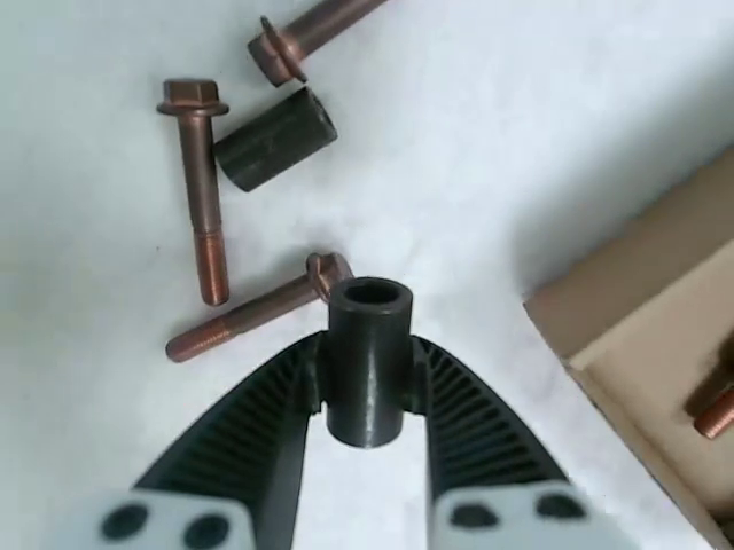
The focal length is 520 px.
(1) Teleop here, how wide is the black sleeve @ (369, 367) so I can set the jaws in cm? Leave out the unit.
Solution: 2.4
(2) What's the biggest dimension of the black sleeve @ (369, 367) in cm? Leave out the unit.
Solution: 4.1
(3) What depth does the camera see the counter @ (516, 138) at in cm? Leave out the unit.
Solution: 16.1
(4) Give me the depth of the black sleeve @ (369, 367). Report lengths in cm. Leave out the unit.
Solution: 11.6
